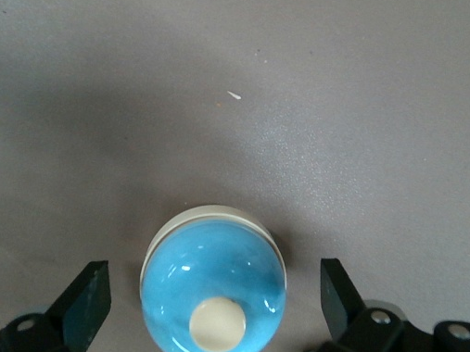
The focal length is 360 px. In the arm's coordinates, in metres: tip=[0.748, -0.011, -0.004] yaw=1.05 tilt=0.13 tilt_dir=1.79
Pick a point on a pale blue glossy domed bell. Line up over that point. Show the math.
Pale blue glossy domed bell: pixel (214, 273)
Going straight down, the gripper lands at: (214, 266)
Gap right in the image ≈ -0.002 m
Gap up in the image ≈ 0.011 m
Image right, in the arm's axes = (cos(yaw), sin(yaw)) = (cos(1.05), sin(1.05)) = (0.498, 0.867)
Image up, in the arm's axes = (-sin(yaw), cos(yaw)) = (-0.867, 0.498)
Move = gap right × image right + gap up × image up = -0.002 × (0.498, 0.867) + 0.011 × (-0.867, 0.498) = (-0.011, 0.004) m
Goal = tip + move = (0.748, -0.011) + (-0.011, 0.004) = (0.737, -0.007) m
Length of the move = √((-0.011)² + 0.004²) = 0.012 m
Lined up before the move (within 0.02 m)? 0.012 < 0.02, so yes
